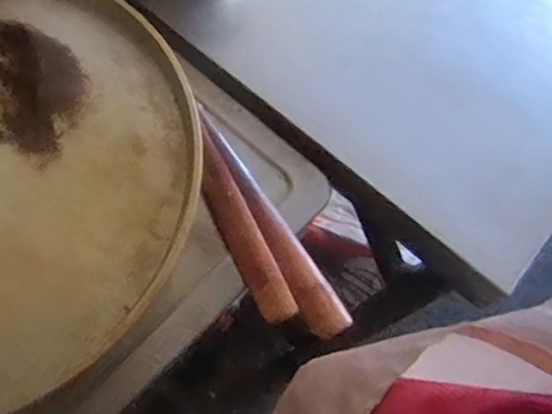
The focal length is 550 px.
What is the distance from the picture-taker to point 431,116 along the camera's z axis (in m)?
0.777

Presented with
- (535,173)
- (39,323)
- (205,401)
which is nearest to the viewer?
(39,323)

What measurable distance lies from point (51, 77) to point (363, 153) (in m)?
0.391

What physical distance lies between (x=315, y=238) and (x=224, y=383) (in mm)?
464

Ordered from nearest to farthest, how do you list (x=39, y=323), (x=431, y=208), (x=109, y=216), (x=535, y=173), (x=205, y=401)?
(x=39, y=323), (x=109, y=216), (x=431, y=208), (x=535, y=173), (x=205, y=401)

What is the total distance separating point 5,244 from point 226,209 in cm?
24.8

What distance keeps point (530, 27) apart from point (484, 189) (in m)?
0.303

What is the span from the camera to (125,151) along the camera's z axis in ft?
1.942

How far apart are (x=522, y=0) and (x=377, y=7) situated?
23.4cm

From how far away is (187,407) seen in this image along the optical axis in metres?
1.332

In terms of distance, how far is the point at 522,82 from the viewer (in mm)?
839

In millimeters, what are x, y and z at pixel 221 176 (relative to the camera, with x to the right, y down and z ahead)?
(-67, -37, 651)

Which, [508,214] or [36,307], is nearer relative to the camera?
[36,307]

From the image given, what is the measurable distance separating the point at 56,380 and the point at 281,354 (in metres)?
0.980

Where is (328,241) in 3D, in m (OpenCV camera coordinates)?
(0.086, 0.059, 1.121)

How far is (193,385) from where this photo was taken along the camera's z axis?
1345 mm

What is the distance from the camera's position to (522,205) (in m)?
0.748

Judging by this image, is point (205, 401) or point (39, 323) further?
point (205, 401)

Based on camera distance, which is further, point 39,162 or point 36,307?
point 39,162

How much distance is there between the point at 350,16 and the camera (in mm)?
818

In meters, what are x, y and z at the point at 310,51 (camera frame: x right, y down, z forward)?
(0.044, -0.219, 0.784)

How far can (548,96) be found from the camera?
0.840 metres

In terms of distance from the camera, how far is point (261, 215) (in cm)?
65.4
